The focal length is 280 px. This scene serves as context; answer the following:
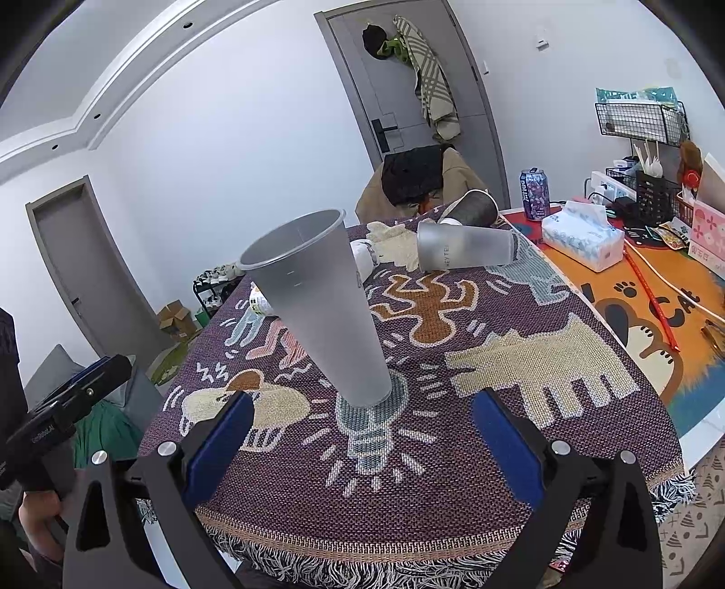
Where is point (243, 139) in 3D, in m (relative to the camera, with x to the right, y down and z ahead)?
(-0.836, -1.203, 1.564)

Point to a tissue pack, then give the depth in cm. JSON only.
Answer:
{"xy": [582, 235], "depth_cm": 31.8}

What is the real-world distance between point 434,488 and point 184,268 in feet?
8.715

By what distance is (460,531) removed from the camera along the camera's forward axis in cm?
14.5

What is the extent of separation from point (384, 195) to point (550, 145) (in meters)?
0.869

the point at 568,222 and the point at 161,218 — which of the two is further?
the point at 161,218

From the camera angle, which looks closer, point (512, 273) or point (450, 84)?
point (512, 273)

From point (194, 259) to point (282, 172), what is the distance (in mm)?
1135

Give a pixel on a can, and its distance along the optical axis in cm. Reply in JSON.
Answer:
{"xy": [535, 188], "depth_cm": 46.2}

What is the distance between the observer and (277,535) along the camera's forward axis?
0.175m

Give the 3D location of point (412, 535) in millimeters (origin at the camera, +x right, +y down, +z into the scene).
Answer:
(37, 167, 154)

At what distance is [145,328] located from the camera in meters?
2.199

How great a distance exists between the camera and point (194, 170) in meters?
1.670

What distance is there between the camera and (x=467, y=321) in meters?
0.330

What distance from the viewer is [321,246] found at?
0.546 feet

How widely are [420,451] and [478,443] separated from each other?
0.051m

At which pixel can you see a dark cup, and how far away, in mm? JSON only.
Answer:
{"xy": [474, 208], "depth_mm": 487}

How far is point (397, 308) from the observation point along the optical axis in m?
0.403

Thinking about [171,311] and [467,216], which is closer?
[467,216]

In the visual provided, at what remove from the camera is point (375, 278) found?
0.506m
